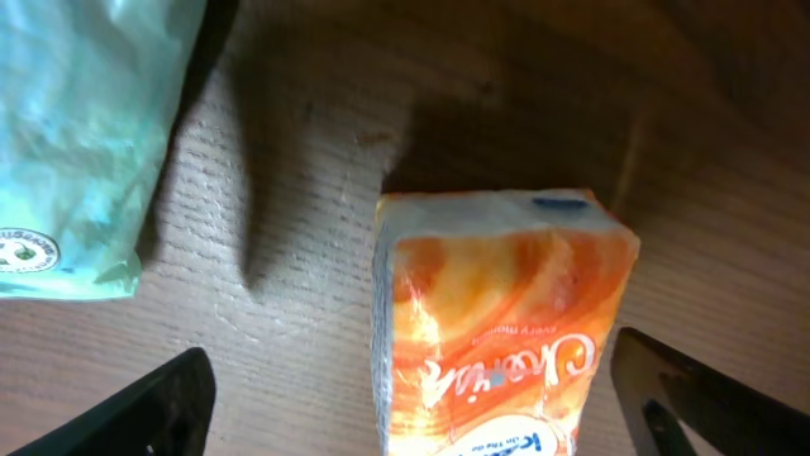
hand-cam up/down offset from the gripper axis to the crinkled turquoise plastic packet seen at (94, 52)	2.7 inches up.
the crinkled orange packet seen at (504, 264) vertical offset from gripper line, end-effector frame	1.3 inches up.
fingertip-to-crinkled turquoise plastic packet seen at (94, 52) lateral offset	1.7 inches left.
